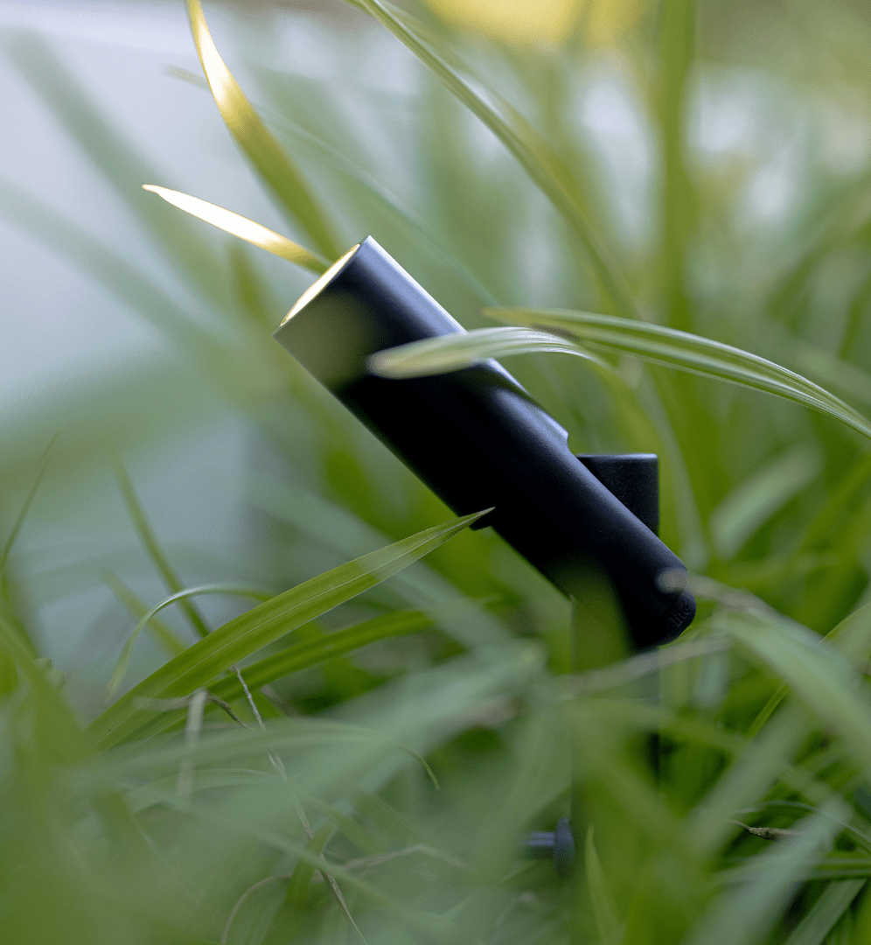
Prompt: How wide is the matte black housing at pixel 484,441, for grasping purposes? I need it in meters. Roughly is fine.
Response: about 0.04 meters

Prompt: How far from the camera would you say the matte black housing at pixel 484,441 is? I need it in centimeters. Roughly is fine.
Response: about 28 centimeters

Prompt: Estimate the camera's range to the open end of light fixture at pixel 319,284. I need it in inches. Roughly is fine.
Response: about 11 inches

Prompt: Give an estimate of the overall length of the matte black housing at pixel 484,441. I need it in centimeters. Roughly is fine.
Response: about 15 centimeters

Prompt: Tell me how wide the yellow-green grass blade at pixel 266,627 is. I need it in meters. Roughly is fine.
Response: about 0.01 meters

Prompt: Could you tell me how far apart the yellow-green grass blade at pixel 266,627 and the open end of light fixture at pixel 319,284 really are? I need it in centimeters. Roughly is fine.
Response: about 10 centimeters

